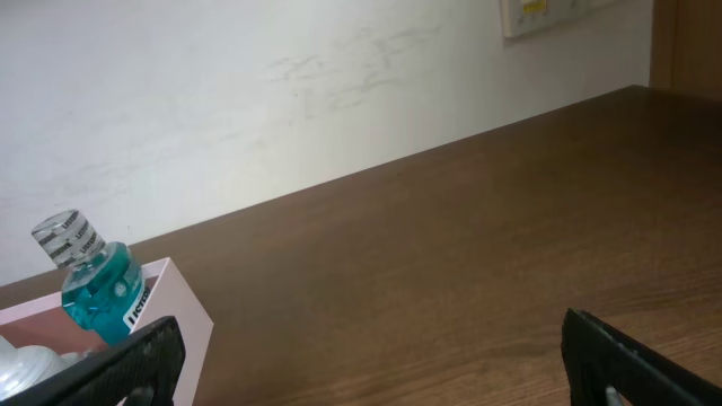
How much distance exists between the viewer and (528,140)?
558 millimetres

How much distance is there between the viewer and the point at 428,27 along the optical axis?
536 millimetres

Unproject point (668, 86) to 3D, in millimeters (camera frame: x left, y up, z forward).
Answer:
(-509, 190, 593)

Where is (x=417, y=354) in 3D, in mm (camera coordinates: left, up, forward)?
(-48, -121, 290)

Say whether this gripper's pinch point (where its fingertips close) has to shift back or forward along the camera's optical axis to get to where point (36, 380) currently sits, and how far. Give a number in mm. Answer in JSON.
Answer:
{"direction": "forward", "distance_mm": 106}

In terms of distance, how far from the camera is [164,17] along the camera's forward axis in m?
0.494

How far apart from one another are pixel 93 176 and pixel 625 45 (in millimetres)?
882

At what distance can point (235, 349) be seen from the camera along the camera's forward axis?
0.350 m

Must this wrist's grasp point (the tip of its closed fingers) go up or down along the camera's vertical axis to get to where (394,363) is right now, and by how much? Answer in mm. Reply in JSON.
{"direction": "down", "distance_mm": 93}

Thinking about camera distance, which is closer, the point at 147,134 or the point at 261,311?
the point at 261,311

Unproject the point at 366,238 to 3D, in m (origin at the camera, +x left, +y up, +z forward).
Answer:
(-0.010, -0.045, 0.451)

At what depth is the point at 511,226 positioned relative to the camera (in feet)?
1.293

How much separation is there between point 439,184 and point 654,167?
247 mm

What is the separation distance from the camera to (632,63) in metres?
0.603

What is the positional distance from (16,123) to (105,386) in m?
0.666

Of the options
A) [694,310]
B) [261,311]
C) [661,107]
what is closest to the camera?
[694,310]

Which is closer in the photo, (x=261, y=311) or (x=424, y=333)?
(x=424, y=333)

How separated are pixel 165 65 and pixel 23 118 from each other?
0.223m

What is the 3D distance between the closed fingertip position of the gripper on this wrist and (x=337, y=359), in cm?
23.4

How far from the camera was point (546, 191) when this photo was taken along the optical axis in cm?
43.1

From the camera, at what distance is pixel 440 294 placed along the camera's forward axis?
33.6 cm

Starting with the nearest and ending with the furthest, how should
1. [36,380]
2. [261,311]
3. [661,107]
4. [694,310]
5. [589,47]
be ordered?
[36,380] → [694,310] → [261,311] → [661,107] → [589,47]

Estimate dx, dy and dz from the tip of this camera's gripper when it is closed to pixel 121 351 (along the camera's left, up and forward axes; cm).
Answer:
(4.6, 0.5, -2.3)

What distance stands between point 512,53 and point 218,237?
0.539 m

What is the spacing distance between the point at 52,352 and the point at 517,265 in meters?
0.356

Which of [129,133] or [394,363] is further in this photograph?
[129,133]

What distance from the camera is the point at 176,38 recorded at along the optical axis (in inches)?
19.96
